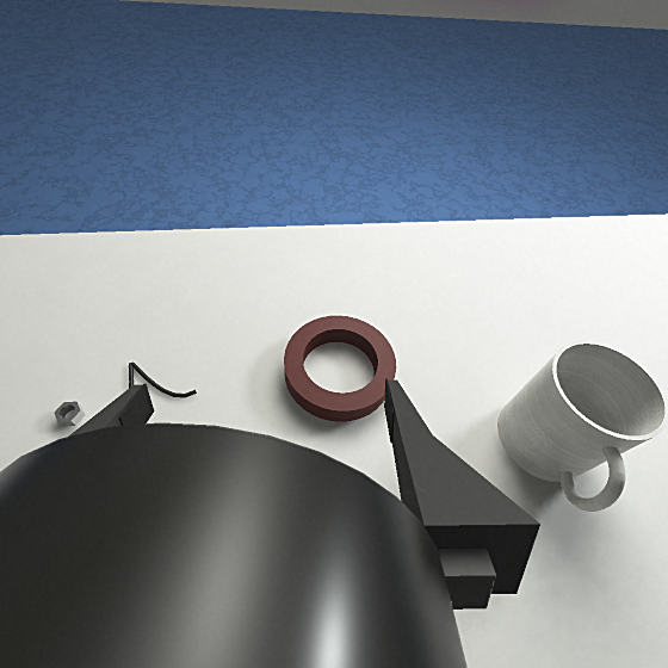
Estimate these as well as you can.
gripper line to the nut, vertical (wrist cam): 152 mm down.
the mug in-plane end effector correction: 204 mm right / 135 mm down.
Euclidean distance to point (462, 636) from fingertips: 281 mm.
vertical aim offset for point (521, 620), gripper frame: 252 mm down.
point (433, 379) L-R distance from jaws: 126 mm right.
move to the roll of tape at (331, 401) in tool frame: 18 mm right / 148 mm down / 189 mm forward.
